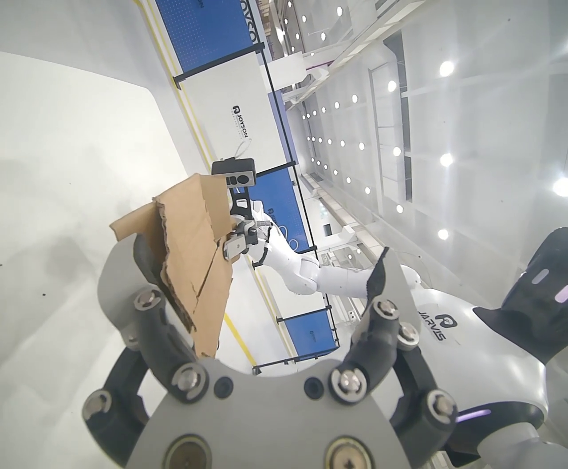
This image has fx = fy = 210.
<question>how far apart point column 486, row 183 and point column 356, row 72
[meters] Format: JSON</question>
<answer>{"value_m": 4.215}</answer>
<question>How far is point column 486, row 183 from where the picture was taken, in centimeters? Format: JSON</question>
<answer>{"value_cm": 339.3}</answer>
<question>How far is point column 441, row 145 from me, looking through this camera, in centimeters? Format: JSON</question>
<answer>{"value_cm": 394.4}</answer>
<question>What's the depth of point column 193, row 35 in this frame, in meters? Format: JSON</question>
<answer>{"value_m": 2.294}</answer>
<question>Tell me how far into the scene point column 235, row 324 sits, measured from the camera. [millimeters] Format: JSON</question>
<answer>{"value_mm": 2251}</answer>
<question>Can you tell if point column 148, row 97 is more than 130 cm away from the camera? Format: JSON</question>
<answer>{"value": false}</answer>
